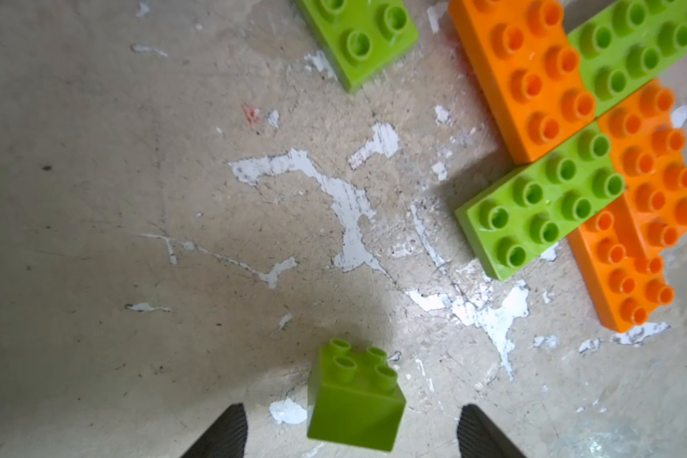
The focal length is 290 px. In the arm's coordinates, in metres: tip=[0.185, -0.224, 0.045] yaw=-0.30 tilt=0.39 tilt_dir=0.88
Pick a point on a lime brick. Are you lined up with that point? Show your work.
Lime brick: pixel (539, 203)
Spot straight below the gripper: (353, 409)
Error right in the image ≈ 0.075 m
Error up in the image ≈ 0.066 m
Image right, in the arm's axes = (cos(yaw), sin(yaw)) = (cos(-0.30), sin(-0.30)) = (0.955, -0.296)
Image up, in the arm's axes = (-sin(yaw), cos(yaw)) = (0.296, 0.955)
Move = error right × image right + error up × image up = 0.075 × (0.955, -0.296) + 0.066 × (0.296, 0.955) = (0.091, 0.041) m
New position = tip + move = (0.185, -0.224) + (0.091, 0.041) = (0.276, -0.183) m
Length of the move = √(0.091² + 0.041²) = 0.100 m
Lined up (within 0.02 m)? 0.100 ≥ 0.02, so no
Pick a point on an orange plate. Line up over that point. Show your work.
Orange plate: pixel (524, 59)
Spot straight below the gripper: (353, 409)
Error right in the image ≈ 0.067 m
Error up in the image ≈ 0.116 m
Image right, in the arm's axes = (cos(yaw), sin(yaw)) = (cos(-0.30), sin(-0.30)) = (0.955, -0.296)
Image up, in the arm's axes = (-sin(yaw), cos(yaw)) = (0.296, 0.955)
Move = error right × image right + error up × image up = 0.067 × (0.955, -0.296) + 0.116 × (0.296, 0.955) = (0.098, 0.091) m
New position = tip + move = (0.185, -0.224) + (0.098, 0.091) = (0.283, -0.133) m
Length of the move = √(0.098² + 0.091²) = 0.134 m
Lined up already (within 0.02 m)? 0.134 ≥ 0.02, so no
